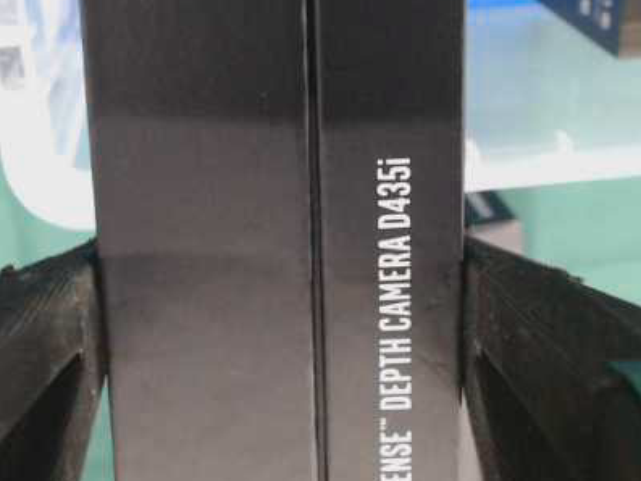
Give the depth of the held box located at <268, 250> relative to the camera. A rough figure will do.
Approximately 15 cm.

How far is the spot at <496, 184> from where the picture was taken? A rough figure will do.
Approximately 35 cm.

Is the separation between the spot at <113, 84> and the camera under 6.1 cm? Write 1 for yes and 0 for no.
0

